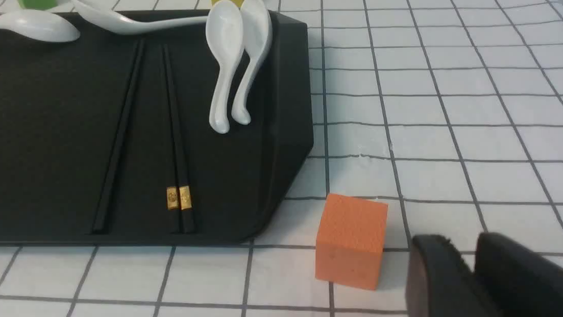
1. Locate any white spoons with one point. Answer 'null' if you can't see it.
(x=226, y=57)
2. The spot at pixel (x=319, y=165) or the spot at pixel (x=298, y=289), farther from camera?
Of the spot at pixel (x=319, y=165) and the spot at pixel (x=298, y=289), the more distant from the viewpoint is the spot at pixel (x=319, y=165).
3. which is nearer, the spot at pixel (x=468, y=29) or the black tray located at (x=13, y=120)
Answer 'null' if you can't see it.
In the comparison between the spot at pixel (x=468, y=29) and the black tray located at (x=13, y=120), the closer to the camera is the black tray located at (x=13, y=120).
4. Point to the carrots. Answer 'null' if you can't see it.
null
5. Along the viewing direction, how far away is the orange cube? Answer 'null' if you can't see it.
Measured from the camera, the orange cube is 9.3 inches away.
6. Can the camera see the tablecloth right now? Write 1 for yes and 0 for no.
1
